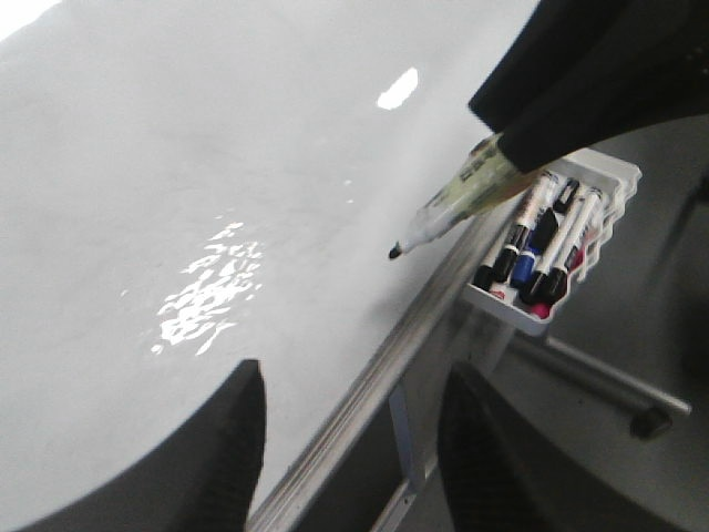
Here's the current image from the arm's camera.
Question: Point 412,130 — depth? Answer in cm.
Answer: 33.2 centimeters

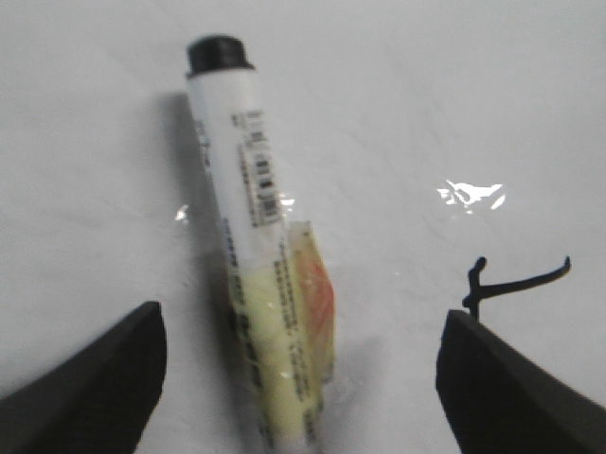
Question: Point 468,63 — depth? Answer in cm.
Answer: 14.3 centimeters

